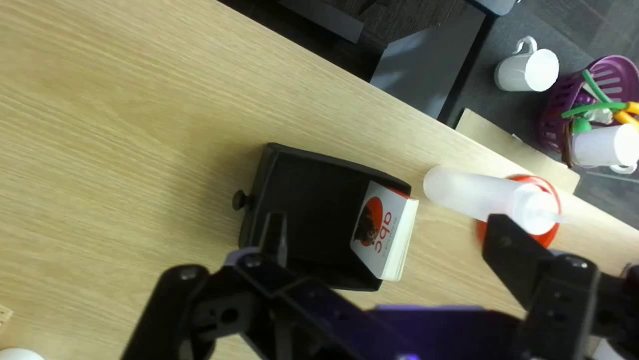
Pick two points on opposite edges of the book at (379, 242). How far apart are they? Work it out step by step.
Real size ≈ 9.4 cm
Edge pixels: (372, 273), (393, 190)
Size in the image = √((393 - 372)² + (273 - 190)²) = 86 px
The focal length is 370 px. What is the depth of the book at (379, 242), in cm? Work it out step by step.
Distance from the camera = focal length × real size / size in the image = 370 × 9.4 / 86 = 40.4 cm
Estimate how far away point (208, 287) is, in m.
0.107
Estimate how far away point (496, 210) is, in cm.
37.5
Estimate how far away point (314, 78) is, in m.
0.436
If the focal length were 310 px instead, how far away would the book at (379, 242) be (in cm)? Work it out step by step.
Distance from the camera = focal length × real size / size in the image = 310 × 9.4 / 86 = 33.9 cm
